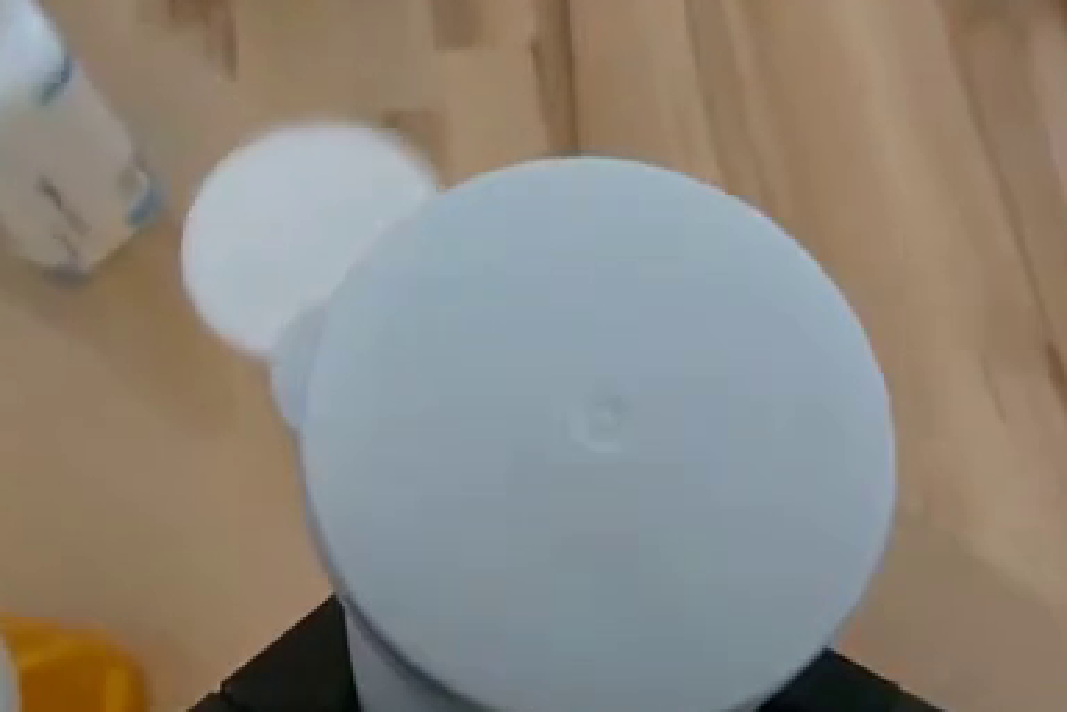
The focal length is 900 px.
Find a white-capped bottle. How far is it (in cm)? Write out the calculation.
Pixel: (598, 465)
Opposite edges: (320, 549), (888, 393)
Apparent size = √((888 - 320)² + (549 - 393)²) = 589 px
Real size ≈ 4.1 cm
Distance = focal length · real size / apparent size = 900 · 4.1 / 589 = 6.3 cm
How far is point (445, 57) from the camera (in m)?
0.408
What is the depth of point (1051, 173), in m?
0.376
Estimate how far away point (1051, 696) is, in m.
0.322
